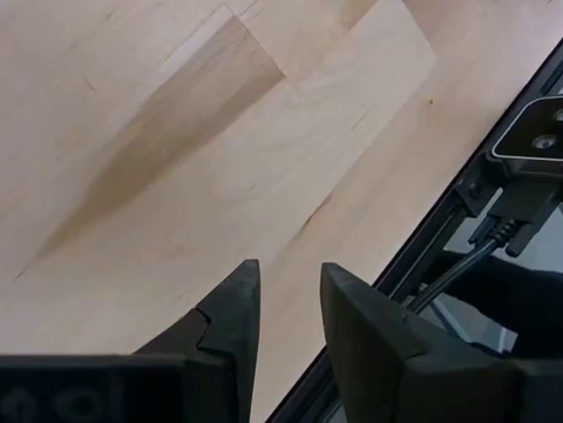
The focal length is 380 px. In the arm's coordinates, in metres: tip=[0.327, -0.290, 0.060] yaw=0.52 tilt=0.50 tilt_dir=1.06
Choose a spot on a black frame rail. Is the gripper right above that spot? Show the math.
Black frame rail: pixel (310, 403)
Spot straight below the gripper: (228, 248)
Offset right in the picture ≈ 0.040 m
Offset up in the picture ≈ -0.079 m
Picture right, in the arm's axes = (cos(yaw), sin(yaw)) = (cos(0.52), sin(0.52)) = (0.868, 0.497)
Picture up, in the arm's axes = (-sin(yaw), cos(yaw)) = (-0.497, 0.868)
Move = offset right * picture right + offset up * picture up = 0.040 * (0.868, 0.497) + (-0.079) * (-0.497, 0.868) = (0.074, -0.049) m
New position = tip + move = (0.327, -0.290) + (0.074, -0.049) = (0.401, -0.339) m
Distance to move = sqrt(0.074^2 + (-0.049)^2) = 0.089 m
Lined up (within 0.02 m)? 0.089 >= 0.02, so no
